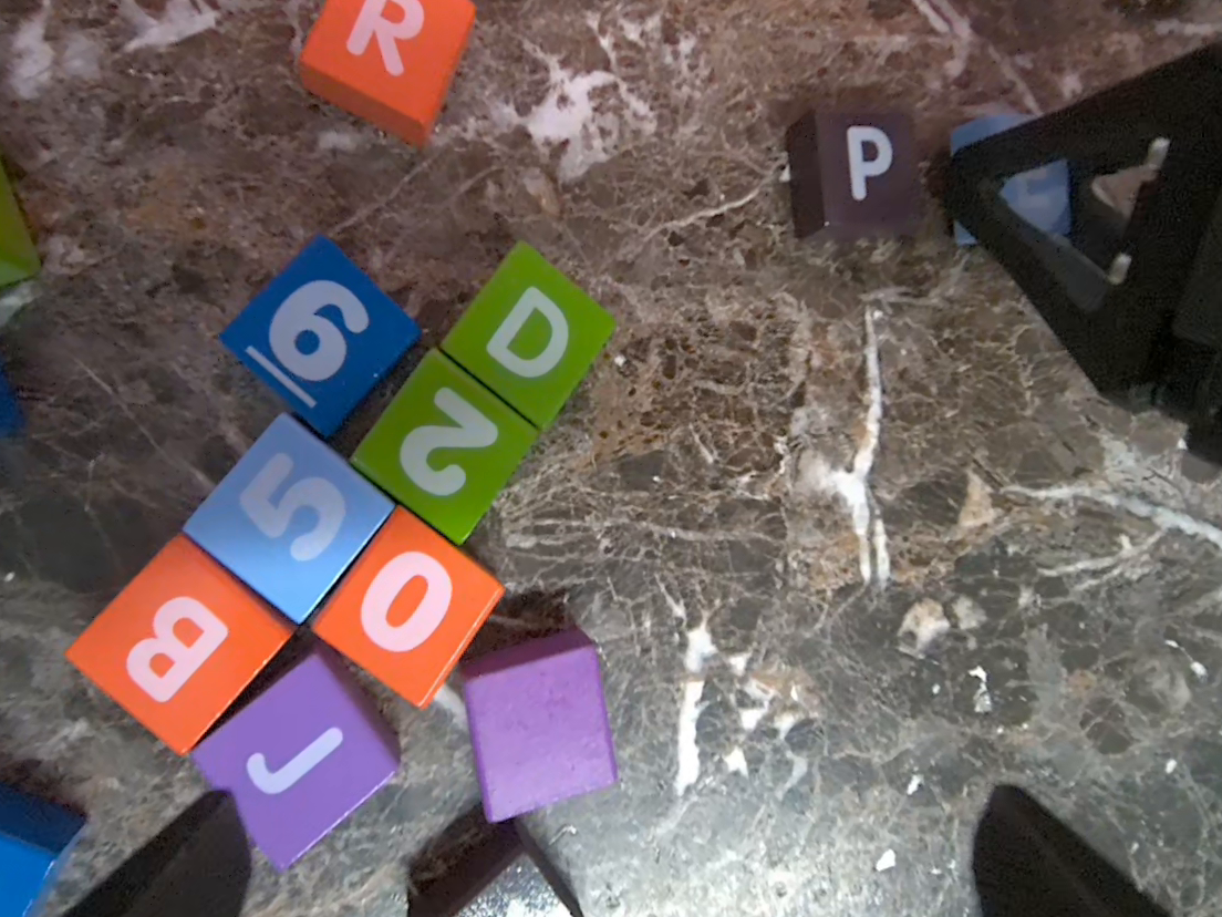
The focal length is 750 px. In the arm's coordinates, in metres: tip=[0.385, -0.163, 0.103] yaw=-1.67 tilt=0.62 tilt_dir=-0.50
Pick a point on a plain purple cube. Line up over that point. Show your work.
Plain purple cube: pixel (532, 690)
Where the gripper would land: (520, 685)
Offset right in the picture: about 0.002 m
Offset up in the picture: about -0.002 m
Picture right, in the arm's axes = (cos(yaw), sin(yaw)) = (cos(-1.67), sin(-1.67)) = (-0.099, -0.995)
Picture up, in the arm's axes = (-sin(yaw), cos(yaw)) = (0.995, -0.099)
Move = offset right * picture right + offset up * picture up = 0.002 * (-0.099, -0.995) + (-0.002) * (0.995, -0.099) = (-0.002, -0.002) m
Target = tip + move = (0.385, -0.163) + (-0.002, -0.002) = (0.383, -0.165) m
Distance to move = sqrt((-0.002)^2 + (-0.002)^2) = 0.003 m
Lined up to begin with (within 0.02 m)? 0.003 < 0.02, so yes
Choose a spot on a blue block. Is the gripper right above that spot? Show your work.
Blue block: pixel (319, 335)
Where the gripper would land: (520, 685)
Offset right in the picture: about -0.044 m
Offset up in the picture: about 0.070 m
Picture right, in the arm's axes = (cos(yaw), sin(yaw)) = (cos(-1.67), sin(-1.67)) = (-0.099, -0.995)
Picture up, in the arm's axes = (-sin(yaw), cos(yaw)) = (0.995, -0.099)
Move = offset right * picture right + offset up * picture up = -0.044 * (-0.099, -0.995) + 0.070 * (0.995, -0.099) = (0.074, 0.037) m
Target = tip + move = (0.385, -0.163) + (0.074, 0.037) = (0.459, -0.126) m
Distance to move = sqrt(0.074^2 + 0.037^2) = 0.083 m
Lined up (within 0.02 m)? 0.083 >= 0.02, so no
